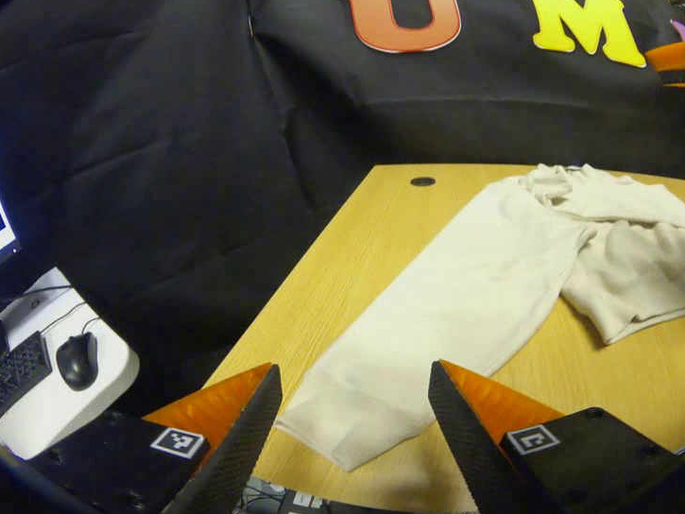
The point at x=377, y=56 lies at roughly 57 centimetres from the camera.
The point at x=292, y=55 lies at roughly 59 centimetres from the camera.
The point at x=488, y=86 lies at roughly 53 centimetres from the camera.
